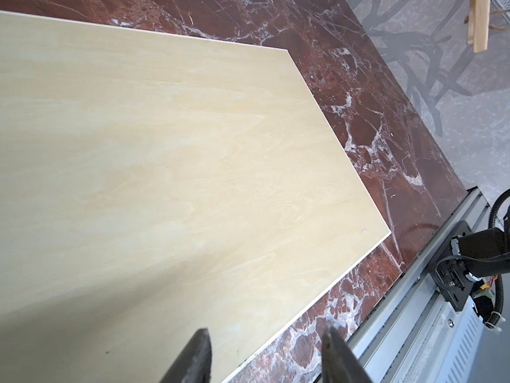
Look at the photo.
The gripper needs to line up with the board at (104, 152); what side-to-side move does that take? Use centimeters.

left: 12.0

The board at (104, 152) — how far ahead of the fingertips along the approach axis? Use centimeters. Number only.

11.8

